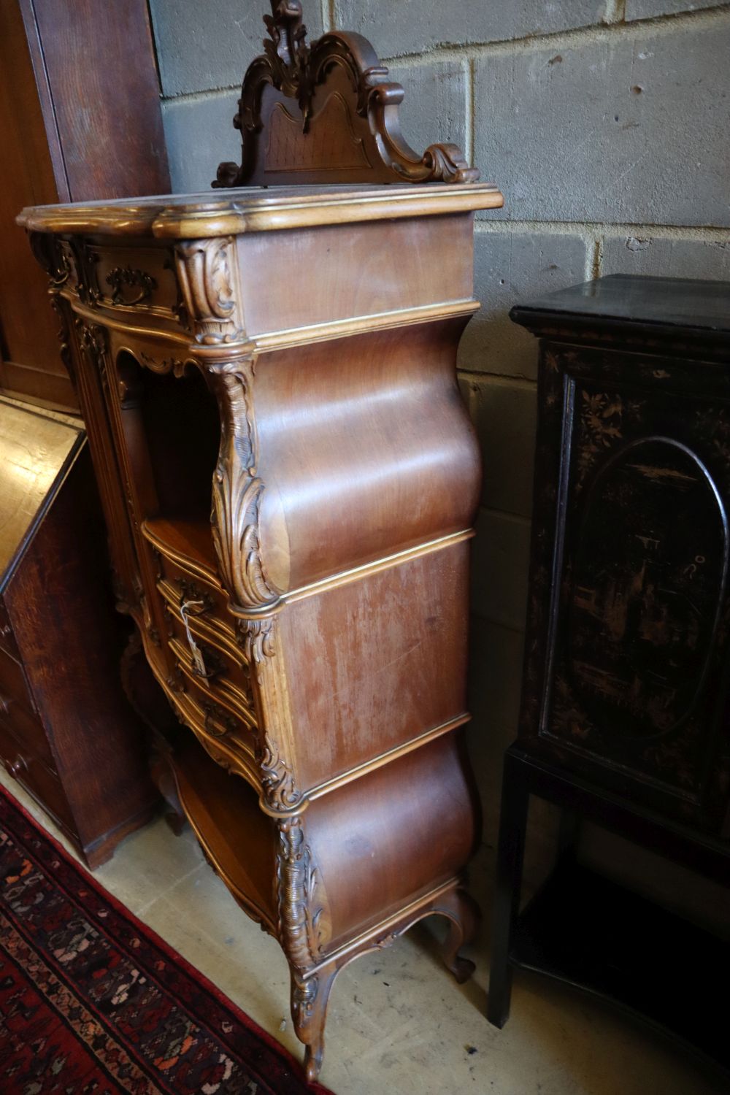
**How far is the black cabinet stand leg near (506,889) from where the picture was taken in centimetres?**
Around 163 cm

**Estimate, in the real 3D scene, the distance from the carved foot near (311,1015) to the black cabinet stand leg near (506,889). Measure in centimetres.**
Around 34 cm

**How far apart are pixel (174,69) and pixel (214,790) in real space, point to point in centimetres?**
Around 127 cm

